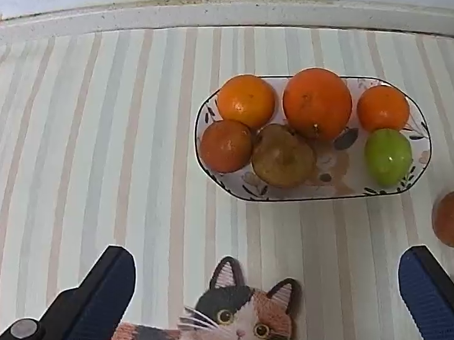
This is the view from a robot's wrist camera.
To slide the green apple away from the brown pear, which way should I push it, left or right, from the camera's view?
right
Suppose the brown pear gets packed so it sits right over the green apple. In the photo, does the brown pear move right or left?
right
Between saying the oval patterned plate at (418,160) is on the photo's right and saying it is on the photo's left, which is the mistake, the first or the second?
the second
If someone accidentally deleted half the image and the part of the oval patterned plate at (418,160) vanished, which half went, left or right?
right
